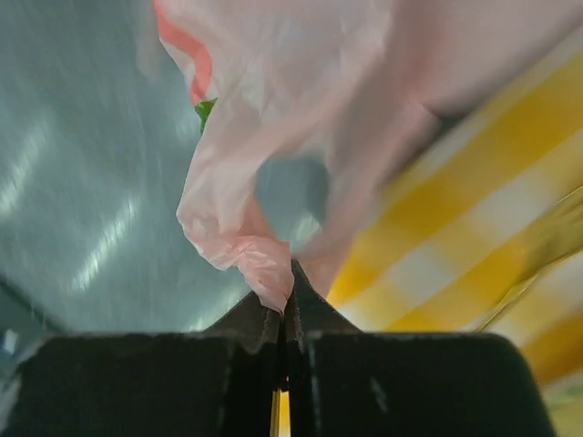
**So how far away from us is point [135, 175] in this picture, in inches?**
8.3in.

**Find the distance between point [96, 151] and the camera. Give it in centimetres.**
21.2cm.

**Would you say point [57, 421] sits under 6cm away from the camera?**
Yes.

